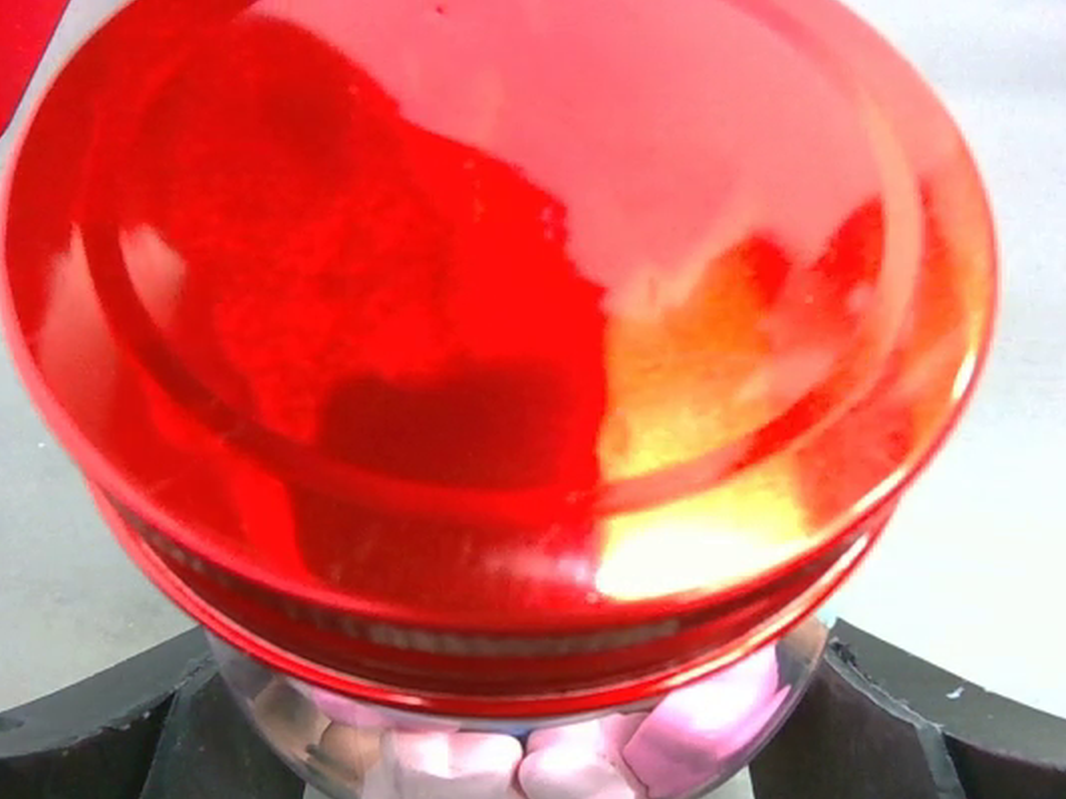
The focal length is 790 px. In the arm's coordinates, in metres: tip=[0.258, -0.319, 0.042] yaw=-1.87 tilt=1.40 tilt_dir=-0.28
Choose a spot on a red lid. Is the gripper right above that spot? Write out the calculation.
Red lid: at (496, 350)
Going straight down, the gripper lands at: (526, 582)
Error right in the picture ≈ 0.008 m (measured in the arm's xy plane; from this camera angle, the point appears left of the landing spot)
Error up in the picture ≈ -0.028 m (measured in the arm's xy plane; from this camera angle, the point appears above the landing spot)
Picture right, in the arm's axes = (cos(yaw), sin(yaw)) = (cos(-1.87), sin(-1.87)) = (-0.295, -0.956)
Picture up, in the arm's axes = (-sin(yaw), cos(yaw)) = (0.956, -0.295)
Move = error right * picture right + error up * picture up = 0.008 * (-0.295, -0.956) + (-0.028) * (0.956, -0.295) = (-0.029, 0.001) m
New position = tip + move = (0.258, -0.319) + (-0.029, 0.001) = (0.229, -0.318) m
Length of the move = sqrt((-0.029)^2 + 0.001^2) = 0.029 m
Lined up (within 0.02 m)? 0.029 >= 0.02, so no
